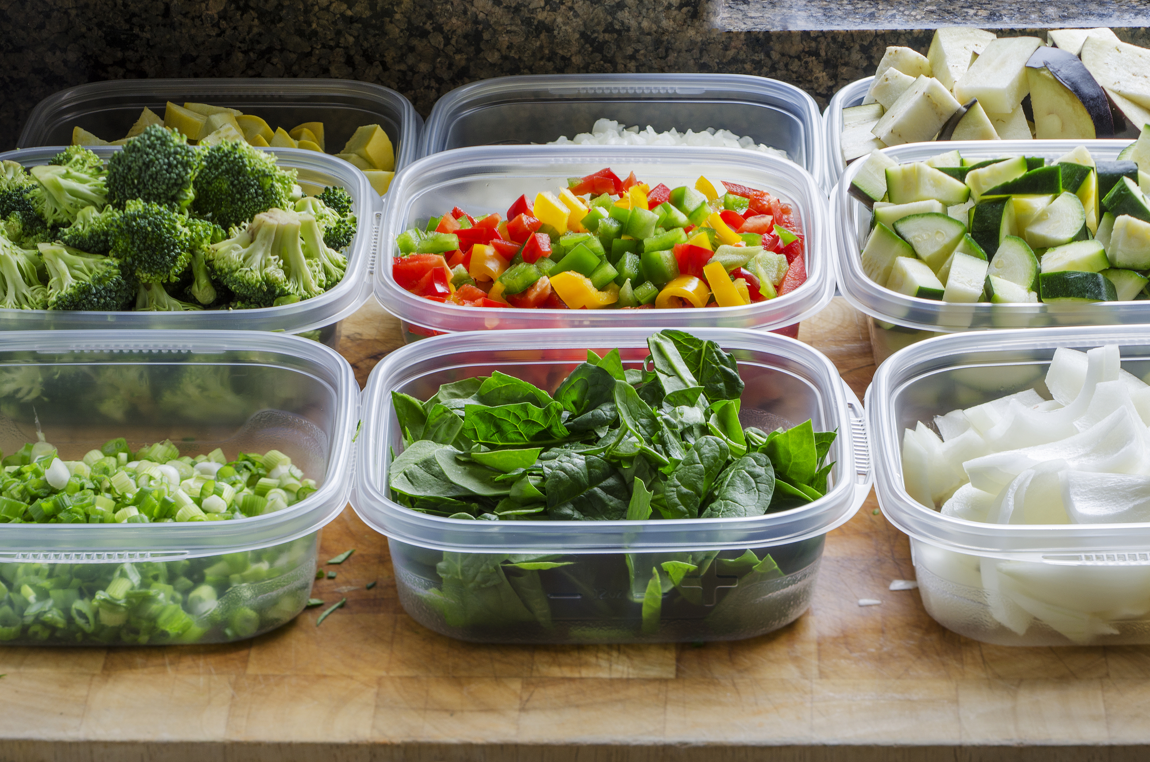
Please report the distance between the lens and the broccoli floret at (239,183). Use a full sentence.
From the viewpoint of this photo, the broccoli floret at (239,183) is 555 millimetres away.
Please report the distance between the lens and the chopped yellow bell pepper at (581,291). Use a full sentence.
From the viewpoint of this photo, the chopped yellow bell pepper at (581,291) is 553 millimetres away.
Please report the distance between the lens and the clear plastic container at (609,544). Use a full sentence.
From the viewpoint of this photo, the clear plastic container at (609,544) is 439 millimetres away.
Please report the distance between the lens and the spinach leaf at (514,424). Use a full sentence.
From the viewpoint of this photo, the spinach leaf at (514,424) is 467 millimetres away.
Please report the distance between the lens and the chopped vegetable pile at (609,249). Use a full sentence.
From the viewpoint of this photo, the chopped vegetable pile at (609,249) is 574 millimetres away.
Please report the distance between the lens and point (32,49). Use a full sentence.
From the viewpoint of this photo, point (32,49) is 699 millimetres away.
